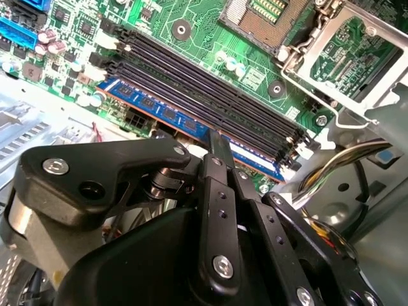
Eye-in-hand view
lens-to-point at <335, 75> distance: 172 mm
the point at <73, 130> depth beyond the open processor socket at pixel <274, 20>: 35 mm
estimated depth of the ram at pixel <159, 111>: 157 mm
